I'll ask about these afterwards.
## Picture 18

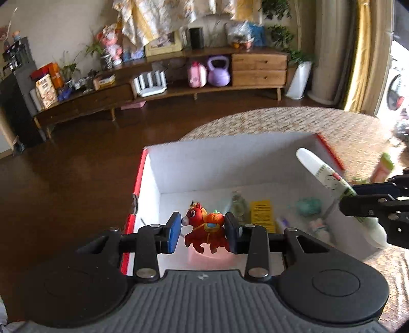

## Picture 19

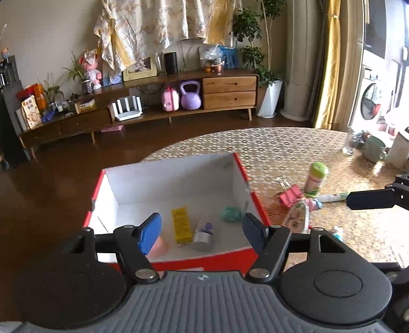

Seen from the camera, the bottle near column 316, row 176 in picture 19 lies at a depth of 37.5 cm.
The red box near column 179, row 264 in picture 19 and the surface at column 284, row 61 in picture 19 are 200.8 cm apart.
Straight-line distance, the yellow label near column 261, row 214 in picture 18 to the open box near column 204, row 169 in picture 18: 11.0 cm.
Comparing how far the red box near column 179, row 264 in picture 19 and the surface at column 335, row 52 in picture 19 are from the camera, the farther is the surface at column 335, row 52 in picture 19.
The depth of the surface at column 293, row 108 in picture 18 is 53.5 cm.
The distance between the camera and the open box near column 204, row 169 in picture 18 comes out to 30.2 cm.
